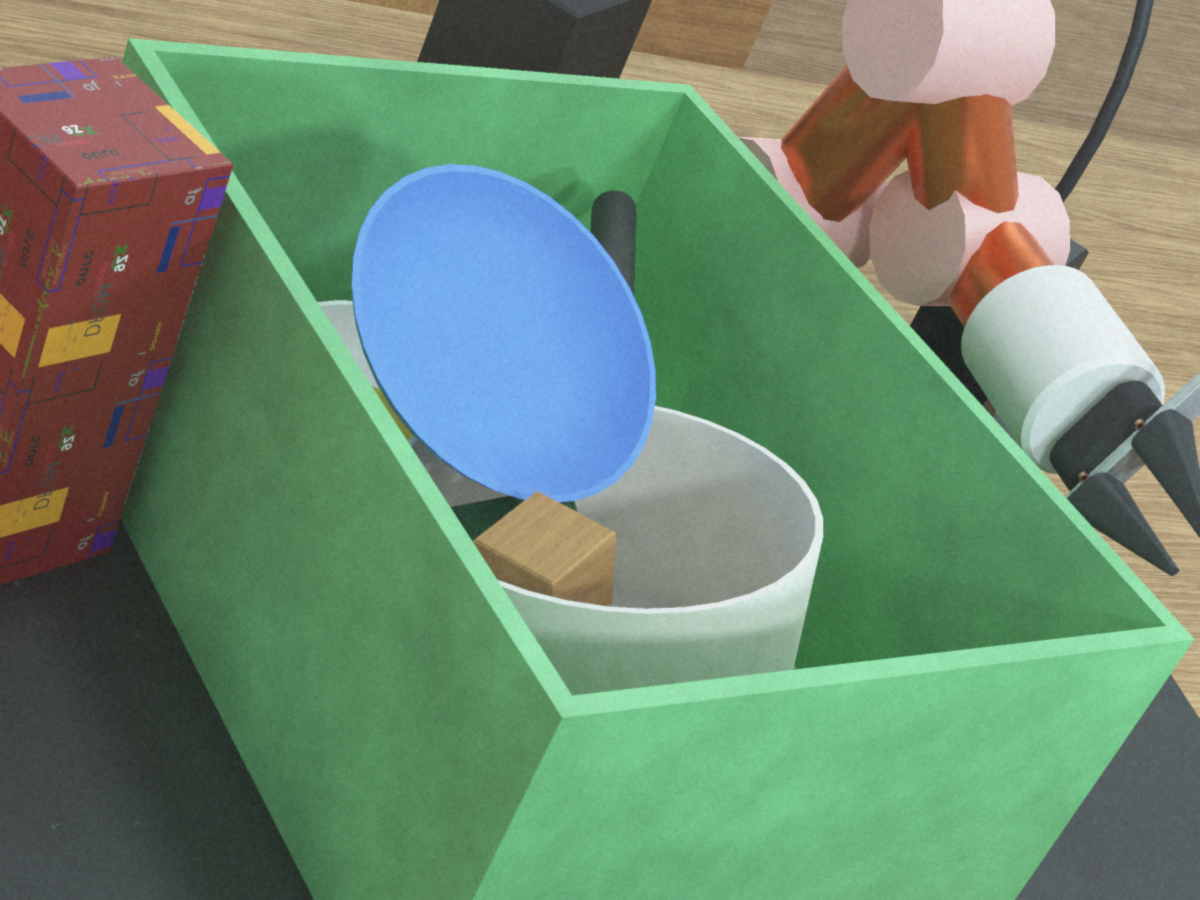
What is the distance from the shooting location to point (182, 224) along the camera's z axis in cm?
83.3

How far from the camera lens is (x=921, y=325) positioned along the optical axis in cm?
120.9

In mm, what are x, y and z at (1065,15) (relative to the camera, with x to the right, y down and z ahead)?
(1039, -970, 4964)

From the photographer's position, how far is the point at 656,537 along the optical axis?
96.2 cm

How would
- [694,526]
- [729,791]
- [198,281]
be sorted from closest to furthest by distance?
1. [729,791]
2. [198,281]
3. [694,526]

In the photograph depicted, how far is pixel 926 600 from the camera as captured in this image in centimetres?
97.3

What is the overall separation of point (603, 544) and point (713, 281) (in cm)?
28.4

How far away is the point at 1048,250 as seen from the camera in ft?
3.61

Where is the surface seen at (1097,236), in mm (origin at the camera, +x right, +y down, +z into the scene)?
(358, -153, 1599)

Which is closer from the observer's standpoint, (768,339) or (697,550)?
(697,550)

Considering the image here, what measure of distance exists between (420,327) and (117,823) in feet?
0.75

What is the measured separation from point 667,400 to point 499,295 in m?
0.20

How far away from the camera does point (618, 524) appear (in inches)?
37.96

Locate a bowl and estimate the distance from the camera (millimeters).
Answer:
(502, 333), 927 millimeters

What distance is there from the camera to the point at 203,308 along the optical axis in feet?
2.90

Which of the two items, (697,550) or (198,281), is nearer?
(198,281)

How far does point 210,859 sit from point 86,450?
172 mm

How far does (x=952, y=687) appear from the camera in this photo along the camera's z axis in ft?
2.62
